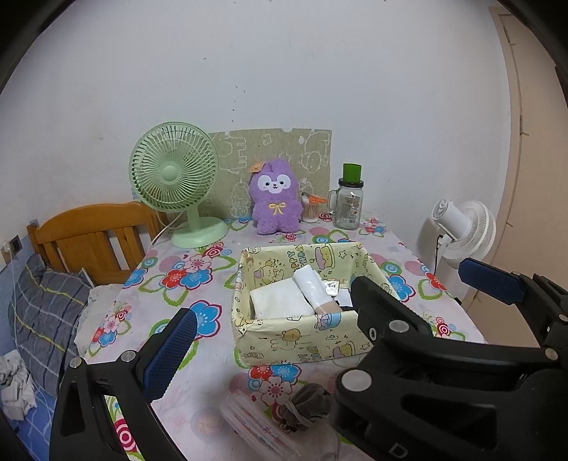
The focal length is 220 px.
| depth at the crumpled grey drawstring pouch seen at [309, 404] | 17.7 cm. |
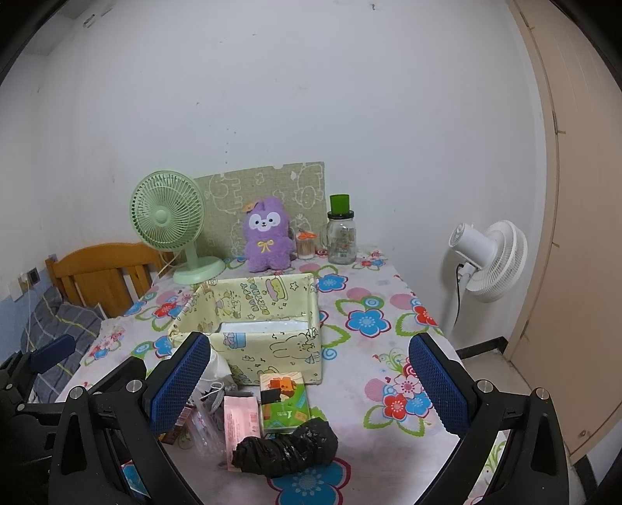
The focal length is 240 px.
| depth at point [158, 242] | 52.7 cm. |
